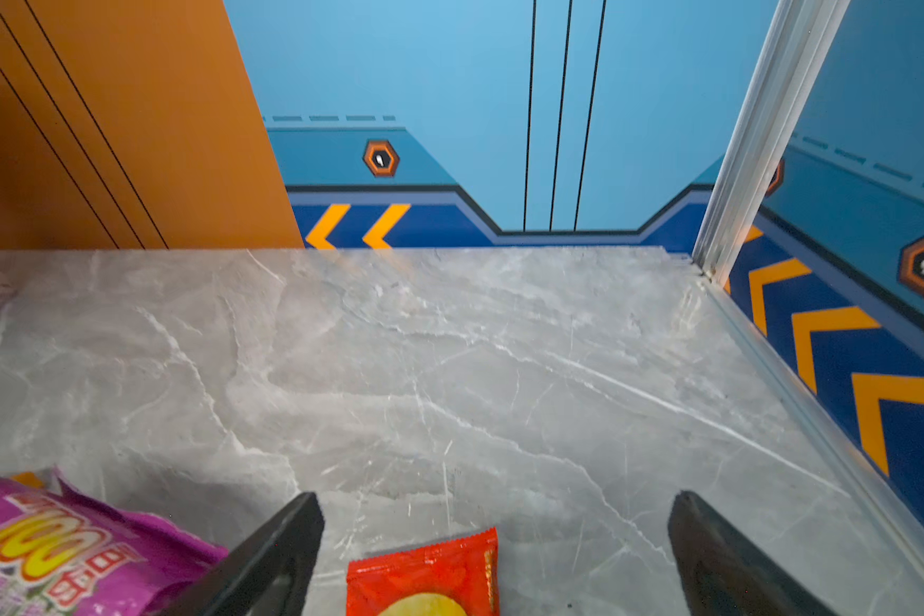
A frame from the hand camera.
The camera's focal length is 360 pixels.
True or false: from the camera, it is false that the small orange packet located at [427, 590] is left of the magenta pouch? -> True.
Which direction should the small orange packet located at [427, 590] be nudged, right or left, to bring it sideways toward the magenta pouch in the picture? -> Left.
